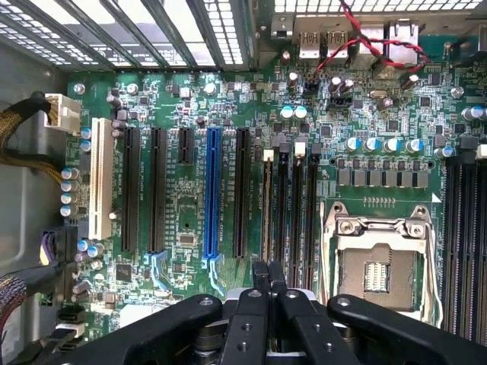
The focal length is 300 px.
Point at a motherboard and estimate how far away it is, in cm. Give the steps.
Position in the image: (308, 169)
Endpoints: (63, 195), (446, 181)
Size in pixels = √((446 - 63)² + (195 - 181)²) = 383 px
Actual size ≈ 26.9 cm
Depth = focal length × actual size / size in pixels = 300 × 26.9 / 383 = 21.1 cm
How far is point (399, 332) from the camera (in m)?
0.085
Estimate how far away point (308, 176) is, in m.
0.205
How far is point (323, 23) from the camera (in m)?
0.181
